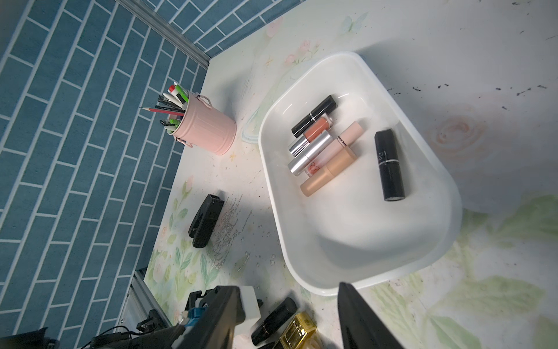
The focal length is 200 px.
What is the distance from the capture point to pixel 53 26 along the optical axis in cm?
47.6

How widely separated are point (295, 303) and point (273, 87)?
376 mm

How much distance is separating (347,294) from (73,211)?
28.95 inches

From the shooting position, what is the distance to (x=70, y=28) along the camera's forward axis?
19.50 inches

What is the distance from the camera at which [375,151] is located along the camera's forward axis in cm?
24.7

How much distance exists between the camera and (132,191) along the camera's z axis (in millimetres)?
620

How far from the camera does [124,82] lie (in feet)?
1.92

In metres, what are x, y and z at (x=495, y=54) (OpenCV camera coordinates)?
(0.215, -0.119, 0.198)

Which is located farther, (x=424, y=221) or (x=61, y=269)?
(x=61, y=269)

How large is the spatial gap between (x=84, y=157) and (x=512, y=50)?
32.96 inches

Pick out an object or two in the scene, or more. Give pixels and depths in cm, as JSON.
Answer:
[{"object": "box", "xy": [361, 229], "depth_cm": 23.4}]

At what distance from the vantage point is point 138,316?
0.55 meters

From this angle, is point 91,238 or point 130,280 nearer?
point 91,238

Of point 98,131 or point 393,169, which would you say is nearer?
point 393,169

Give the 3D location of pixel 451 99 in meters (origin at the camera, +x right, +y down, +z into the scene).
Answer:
(0.183, -0.083, 0.211)

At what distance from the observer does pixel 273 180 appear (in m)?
0.26

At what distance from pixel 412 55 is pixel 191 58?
29.00 inches

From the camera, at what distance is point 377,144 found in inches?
8.99
